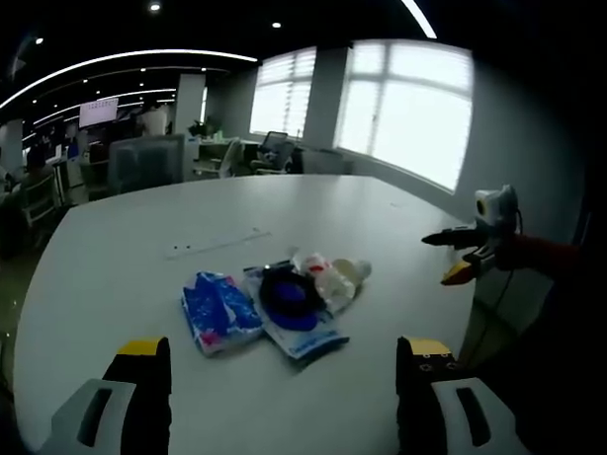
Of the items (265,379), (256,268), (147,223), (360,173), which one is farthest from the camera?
(360,173)

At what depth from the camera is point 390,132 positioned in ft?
7.241

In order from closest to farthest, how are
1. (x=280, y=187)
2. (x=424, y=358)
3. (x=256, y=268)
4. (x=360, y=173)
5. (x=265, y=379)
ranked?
(x=424, y=358) → (x=265, y=379) → (x=256, y=268) → (x=280, y=187) → (x=360, y=173)

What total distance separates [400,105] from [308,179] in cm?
185.0

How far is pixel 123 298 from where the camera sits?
0.280m

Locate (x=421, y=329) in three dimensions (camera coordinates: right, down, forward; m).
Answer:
(0.244, 0.201, 0.340)

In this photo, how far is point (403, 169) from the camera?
85.76 inches

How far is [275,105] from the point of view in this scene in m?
3.686

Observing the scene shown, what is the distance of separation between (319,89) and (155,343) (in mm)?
3548

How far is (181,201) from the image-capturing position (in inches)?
27.44

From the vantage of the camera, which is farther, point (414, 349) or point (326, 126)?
point (326, 126)

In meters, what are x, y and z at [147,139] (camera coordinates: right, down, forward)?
(-0.812, -0.486, 0.813)

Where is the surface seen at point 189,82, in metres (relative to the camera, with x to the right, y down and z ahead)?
(-2.816, -3.787, 3.801)

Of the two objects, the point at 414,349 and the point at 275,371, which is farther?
the point at 275,371

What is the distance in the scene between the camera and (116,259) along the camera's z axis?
14.36 inches

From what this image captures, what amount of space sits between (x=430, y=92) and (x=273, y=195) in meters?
2.234

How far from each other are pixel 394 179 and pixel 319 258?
7.253ft

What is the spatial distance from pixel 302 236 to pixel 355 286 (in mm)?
240

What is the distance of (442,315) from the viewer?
0.376 meters

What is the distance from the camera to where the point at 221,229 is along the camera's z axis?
0.563 meters

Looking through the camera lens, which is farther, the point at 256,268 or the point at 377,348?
the point at 256,268

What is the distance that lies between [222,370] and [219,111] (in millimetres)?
6320

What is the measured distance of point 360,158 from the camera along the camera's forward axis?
2577 millimetres
